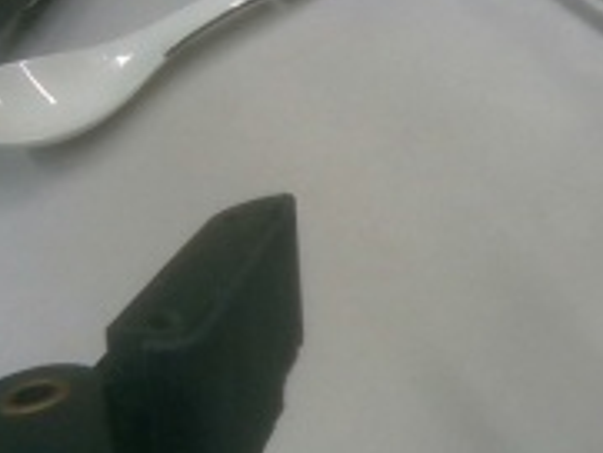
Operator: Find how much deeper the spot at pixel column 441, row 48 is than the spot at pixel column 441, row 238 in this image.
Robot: 0.038 m
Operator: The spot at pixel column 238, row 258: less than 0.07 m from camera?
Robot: no
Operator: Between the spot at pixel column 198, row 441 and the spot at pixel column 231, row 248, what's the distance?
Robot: 0.024 m
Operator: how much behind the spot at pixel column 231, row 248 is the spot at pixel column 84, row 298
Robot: 0.136 m
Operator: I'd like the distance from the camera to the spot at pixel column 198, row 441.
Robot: 0.073 m
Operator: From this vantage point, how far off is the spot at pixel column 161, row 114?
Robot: 0.256 m
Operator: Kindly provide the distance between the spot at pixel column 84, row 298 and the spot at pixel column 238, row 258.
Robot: 0.149 m
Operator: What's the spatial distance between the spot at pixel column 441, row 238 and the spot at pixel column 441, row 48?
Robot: 0.075 m
